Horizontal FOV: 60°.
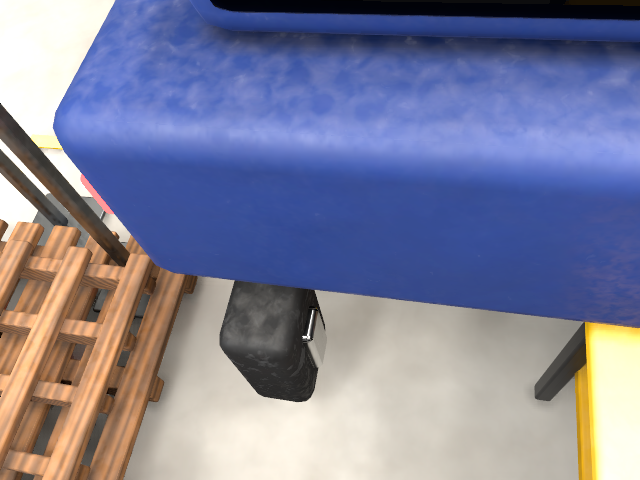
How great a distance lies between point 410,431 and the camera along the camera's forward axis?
2076 millimetres

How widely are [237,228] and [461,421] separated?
4.269ft

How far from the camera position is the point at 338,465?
2047mm

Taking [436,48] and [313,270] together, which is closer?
[436,48]

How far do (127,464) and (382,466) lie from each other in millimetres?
914

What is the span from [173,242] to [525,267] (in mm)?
813

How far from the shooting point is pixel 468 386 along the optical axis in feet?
6.999

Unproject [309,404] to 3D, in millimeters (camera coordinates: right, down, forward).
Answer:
(-41, 641, 2171)

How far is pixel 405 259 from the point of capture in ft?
4.006

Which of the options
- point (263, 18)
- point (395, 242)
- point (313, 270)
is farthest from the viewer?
point (313, 270)

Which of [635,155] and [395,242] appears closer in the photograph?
[635,155]

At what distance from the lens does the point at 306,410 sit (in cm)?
216.0

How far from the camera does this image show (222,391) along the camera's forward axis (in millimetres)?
2238

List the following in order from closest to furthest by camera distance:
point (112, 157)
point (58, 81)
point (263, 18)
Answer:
point (263, 18) → point (112, 157) → point (58, 81)

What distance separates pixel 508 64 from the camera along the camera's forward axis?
38.69 inches

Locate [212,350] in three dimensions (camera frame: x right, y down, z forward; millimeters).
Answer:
(-450, 462, 2330)

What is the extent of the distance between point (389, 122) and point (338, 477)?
151.4cm

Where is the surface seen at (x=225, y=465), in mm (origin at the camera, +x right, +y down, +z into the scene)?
(-355, 848, 2094)

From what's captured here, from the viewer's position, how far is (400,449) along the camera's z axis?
204.9 cm

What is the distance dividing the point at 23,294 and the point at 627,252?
2249mm

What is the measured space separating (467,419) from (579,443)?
0.489 metres

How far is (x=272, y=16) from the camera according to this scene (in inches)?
39.45

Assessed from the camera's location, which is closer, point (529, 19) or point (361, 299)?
point (529, 19)
